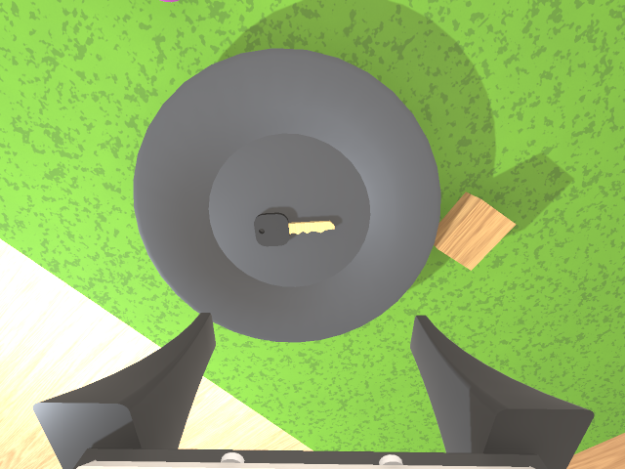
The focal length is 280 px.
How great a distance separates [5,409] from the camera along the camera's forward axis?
50.08 inches

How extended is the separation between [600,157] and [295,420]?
1.102 ft

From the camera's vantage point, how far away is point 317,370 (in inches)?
10.29

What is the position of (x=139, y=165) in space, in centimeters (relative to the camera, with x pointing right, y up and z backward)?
(-10.5, 4.2, -17.1)

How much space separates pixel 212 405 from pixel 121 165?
1396 millimetres

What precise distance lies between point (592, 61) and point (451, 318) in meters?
0.194

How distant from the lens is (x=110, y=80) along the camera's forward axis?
0.169 metres

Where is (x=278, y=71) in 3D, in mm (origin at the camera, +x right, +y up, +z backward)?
(-19, 89, -154)

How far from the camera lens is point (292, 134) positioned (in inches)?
6.99

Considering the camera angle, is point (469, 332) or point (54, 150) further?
point (469, 332)

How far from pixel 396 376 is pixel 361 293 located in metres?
0.111

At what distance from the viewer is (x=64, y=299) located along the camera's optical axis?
1.044m

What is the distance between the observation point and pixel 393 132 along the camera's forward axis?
0.549 feet

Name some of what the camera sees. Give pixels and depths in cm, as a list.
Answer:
- block (471,231): 18.7 cm
- key (283,229): 19.9 cm
- plate (299,169): 18.6 cm

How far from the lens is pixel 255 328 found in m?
0.221

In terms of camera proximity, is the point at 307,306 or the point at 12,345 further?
the point at 12,345

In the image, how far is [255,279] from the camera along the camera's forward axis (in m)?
0.218

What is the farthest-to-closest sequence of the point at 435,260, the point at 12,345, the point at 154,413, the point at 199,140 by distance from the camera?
1. the point at 12,345
2. the point at 435,260
3. the point at 199,140
4. the point at 154,413
